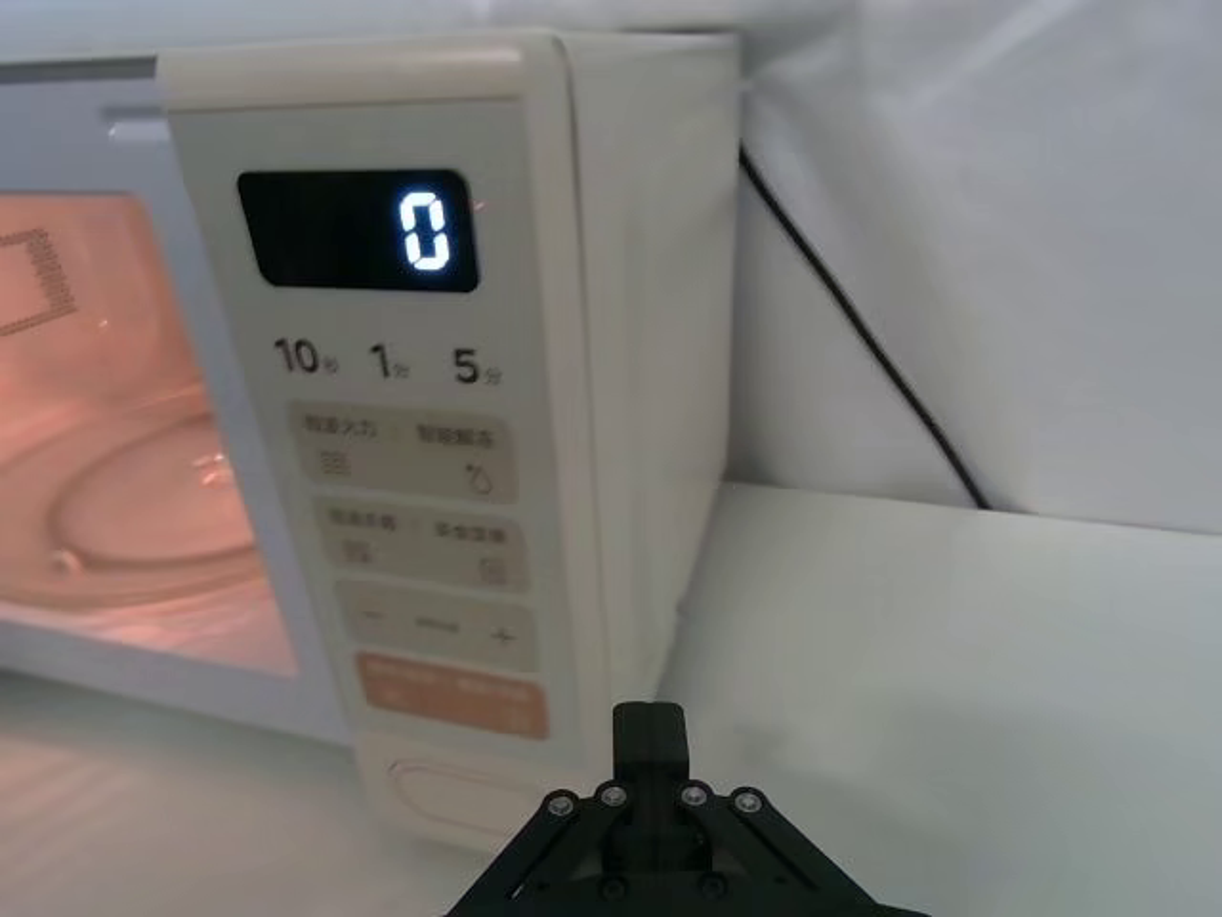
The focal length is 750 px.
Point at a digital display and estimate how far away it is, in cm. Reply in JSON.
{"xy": [340, 230], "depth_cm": 15.5}
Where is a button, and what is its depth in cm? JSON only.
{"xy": [422, 621], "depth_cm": 20.6}
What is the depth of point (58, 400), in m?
0.482
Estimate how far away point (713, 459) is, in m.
0.422
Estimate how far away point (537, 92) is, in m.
0.135
